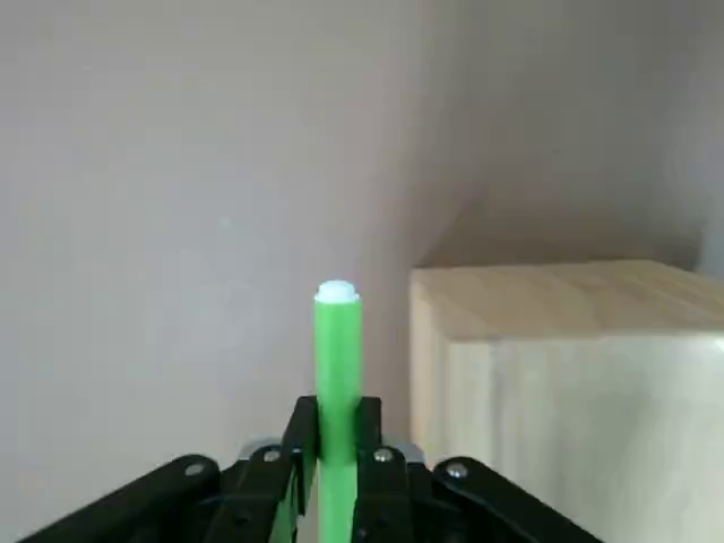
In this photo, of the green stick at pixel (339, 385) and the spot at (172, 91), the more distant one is the spot at (172, 91).
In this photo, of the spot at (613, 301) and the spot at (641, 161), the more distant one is the spot at (641, 161).
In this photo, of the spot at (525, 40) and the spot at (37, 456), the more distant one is the spot at (37, 456).
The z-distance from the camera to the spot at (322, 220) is 0.452 m.
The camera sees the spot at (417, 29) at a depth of 0.411 m.
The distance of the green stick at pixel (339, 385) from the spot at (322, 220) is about 0.323 m.
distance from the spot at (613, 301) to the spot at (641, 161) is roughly 0.208 m
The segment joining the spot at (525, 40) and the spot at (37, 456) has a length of 0.698 m.
